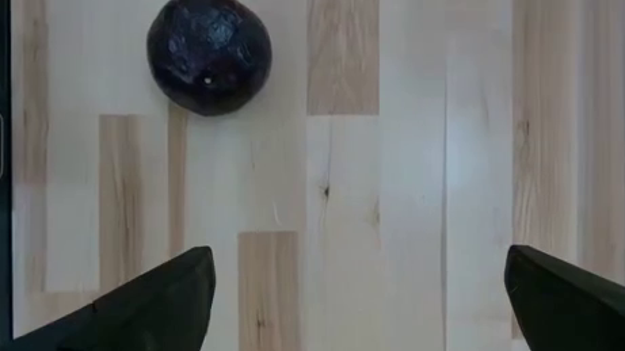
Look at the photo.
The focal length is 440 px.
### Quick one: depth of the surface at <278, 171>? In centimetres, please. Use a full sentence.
The surface at <278, 171> has a depth from the camera of 28.0 cm.

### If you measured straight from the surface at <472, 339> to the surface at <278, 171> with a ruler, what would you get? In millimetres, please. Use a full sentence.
The surface at <472, 339> and the surface at <278, 171> are 165 mm apart.

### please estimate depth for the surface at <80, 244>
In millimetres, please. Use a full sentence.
Along the camera's viewing axis, the surface at <80, 244> is 276 mm out.

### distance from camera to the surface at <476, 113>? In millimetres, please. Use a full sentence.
From the lens, the surface at <476, 113> is about 283 mm away.

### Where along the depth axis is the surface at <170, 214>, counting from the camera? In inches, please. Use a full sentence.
The surface at <170, 214> is at a depth of 10.9 in.

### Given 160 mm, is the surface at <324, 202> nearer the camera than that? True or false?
False

